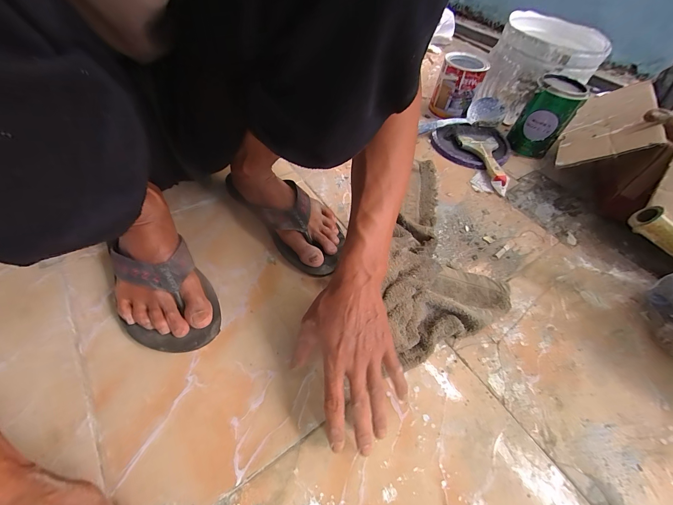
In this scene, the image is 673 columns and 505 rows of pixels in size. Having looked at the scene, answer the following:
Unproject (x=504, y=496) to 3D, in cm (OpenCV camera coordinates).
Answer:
(17.8, 25.9, 31.1)

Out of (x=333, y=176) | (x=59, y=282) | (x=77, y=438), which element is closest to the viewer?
(x=77, y=438)

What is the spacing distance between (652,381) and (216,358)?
58.8 cm

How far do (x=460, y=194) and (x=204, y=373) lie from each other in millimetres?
546

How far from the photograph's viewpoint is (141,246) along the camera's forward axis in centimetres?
37.7

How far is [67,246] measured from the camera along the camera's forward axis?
19.0cm

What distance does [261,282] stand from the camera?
44.1 cm

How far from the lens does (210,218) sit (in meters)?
0.504

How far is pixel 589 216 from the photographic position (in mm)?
605

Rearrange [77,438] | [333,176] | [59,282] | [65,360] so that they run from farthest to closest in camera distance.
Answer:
1. [333,176]
2. [59,282]
3. [65,360]
4. [77,438]

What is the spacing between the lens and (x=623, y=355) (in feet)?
1.386

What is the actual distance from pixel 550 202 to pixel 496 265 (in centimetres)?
23.5

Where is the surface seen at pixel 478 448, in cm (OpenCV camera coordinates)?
(16.3, 22.4, 33.5)

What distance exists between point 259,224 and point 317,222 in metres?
0.109

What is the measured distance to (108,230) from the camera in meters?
0.206

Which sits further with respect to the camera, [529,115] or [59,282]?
[529,115]

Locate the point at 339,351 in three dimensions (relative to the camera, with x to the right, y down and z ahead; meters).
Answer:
(0.003, 0.104, 0.308)

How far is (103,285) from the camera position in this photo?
41.5 centimetres

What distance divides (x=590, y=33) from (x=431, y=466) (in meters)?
1.000

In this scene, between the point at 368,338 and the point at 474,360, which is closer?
the point at 368,338

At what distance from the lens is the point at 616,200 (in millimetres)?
557

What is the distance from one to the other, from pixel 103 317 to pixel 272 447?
10.99 inches
